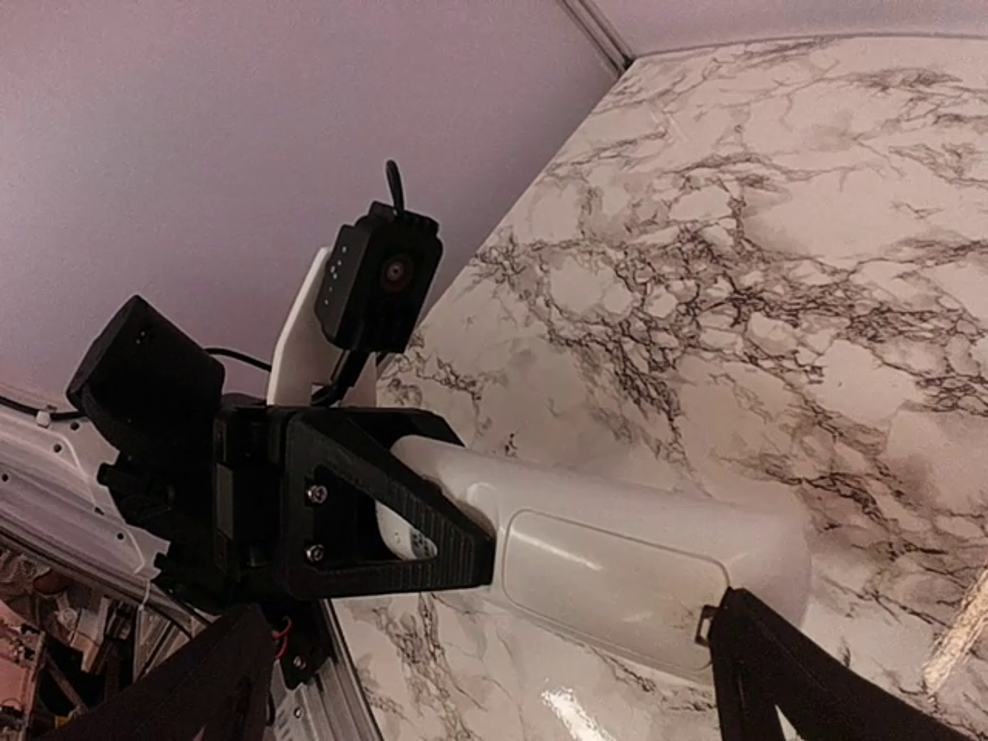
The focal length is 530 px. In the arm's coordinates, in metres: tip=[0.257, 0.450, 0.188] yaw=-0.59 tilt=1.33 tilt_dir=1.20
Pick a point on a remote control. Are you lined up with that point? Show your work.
Remote control: pixel (619, 556)
Spot straight below the gripper: (602, 661)
Gap right in the image: about 0.017 m
Gap up in the image: about 0.020 m
Image right, in the arm's axes = (cos(yaw), sin(yaw)) = (cos(-0.59), sin(-0.59)) = (0.831, -0.556)
Image up, in the arm's axes = (-sin(yaw), cos(yaw)) = (0.556, 0.831)
Move = gap right * image right + gap up * image up = 0.017 * (0.831, -0.556) + 0.020 * (0.556, 0.831) = (0.025, 0.007) m
Target = tip + move = (0.257, 0.450) + (0.025, 0.007) = (0.282, 0.457) m
Length of the move = sqrt(0.025^2 + 0.007^2) = 0.026 m
Lined up (within 0.02 m)? 0.026 >= 0.02, so no
